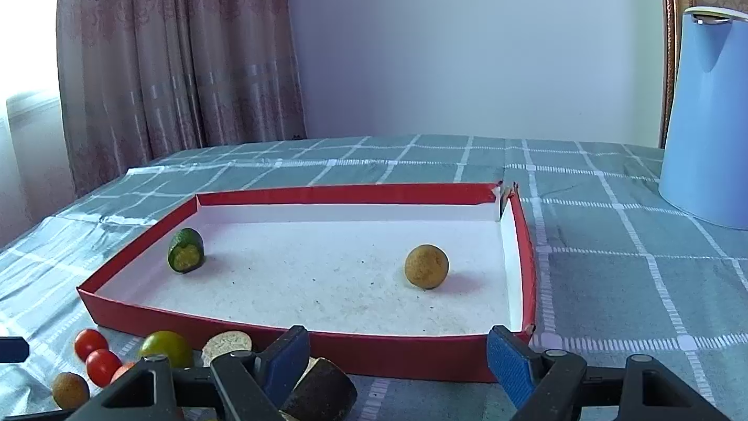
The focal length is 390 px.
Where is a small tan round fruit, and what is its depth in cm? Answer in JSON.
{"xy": [427, 264], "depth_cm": 25.4}
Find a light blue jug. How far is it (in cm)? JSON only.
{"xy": [718, 162], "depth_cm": 29.7}
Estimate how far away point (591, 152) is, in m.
0.542
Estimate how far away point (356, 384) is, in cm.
19.4
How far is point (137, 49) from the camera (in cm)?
79.9
